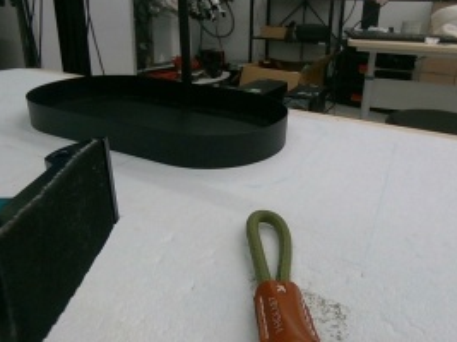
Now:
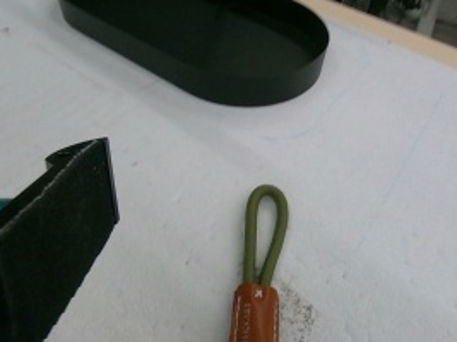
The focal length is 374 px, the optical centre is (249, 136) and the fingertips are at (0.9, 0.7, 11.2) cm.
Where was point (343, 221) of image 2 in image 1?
[344, 234]
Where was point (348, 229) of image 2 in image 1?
[352, 239]
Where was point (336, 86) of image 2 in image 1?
[302, 148]
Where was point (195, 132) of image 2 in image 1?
[178, 188]
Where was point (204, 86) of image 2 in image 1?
[181, 149]
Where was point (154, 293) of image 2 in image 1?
[161, 318]
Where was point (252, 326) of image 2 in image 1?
[283, 315]
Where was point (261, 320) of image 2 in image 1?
[290, 310]
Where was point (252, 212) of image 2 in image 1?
[254, 231]
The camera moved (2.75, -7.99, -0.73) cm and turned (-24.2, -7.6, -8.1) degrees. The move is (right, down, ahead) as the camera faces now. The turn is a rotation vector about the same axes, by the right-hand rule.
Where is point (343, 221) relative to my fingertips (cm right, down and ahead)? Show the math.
Match in image 1: (344, 234)
Lens distortion: small
Without the rotation = (344, 234) rotated by (24.2, 7.6, 8.1) degrees = (392, 91)
Shift in y = 91 − 221 = -130 px
Pixels from centre = 91 − 136 = -45 px
Depth = (focal length × move down − pixels from centre × move ahead) / shift = (374 × (-7.99) − (-45) × (-0.73)) / (-130) = (-2988.26 − 32.85) / (-130) = -3021.11 / (-130) = 23.2 cm
Right of the camera = (x − centre x) × depth / focal length = (343 − 249) × 23.2 / 374 = 5.8 cm
Down from the camera = (y − centre y) × depth / focal length = (221 − 136) × 23.2 / 374 = 5.3 cm
Offset = (right, down, depth) − fingertips = (5.8, 5.3, 23.2) − (0.9, 0.7, 11.2) = (4.9, 4.6, 12.0) cm
Between the fingers? no
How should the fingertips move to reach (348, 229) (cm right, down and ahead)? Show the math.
Match in image 1: (352, 239)
Lens distortion: small
Without the rotation = (352, 239) rotated by (24.2, 7.6, 8.1) degrees = (399, 97)
Shift in y = 97 − 229 = -132 px
Pixels from centre = 97 − 136 = -39 px
Depth = (focal length × move down − pixels from centre × move ahead) / shift = (374 × (-7.99) − (-39) × (-0.73)) / (-132) = (-2988.26 − 28.47) / (-132) = -3016.73 / (-132) = 22.9 cm
Right of the camera = (x − centre x) × depth / focal length = (348 − 249) × 22.9 / 374 = 6.1 cm
Down from the camera = (y − centre y) × depth / focal length = (229 − 136) × 22.9 / 374 = 5.7 cm
Offset = (right, down, depth) − fingertips = (6.1, 5.7, 22.9) − (0.9, 0.7, 11.2) = (5.2, 5.0, 11.7) cm
Between the fingers? no
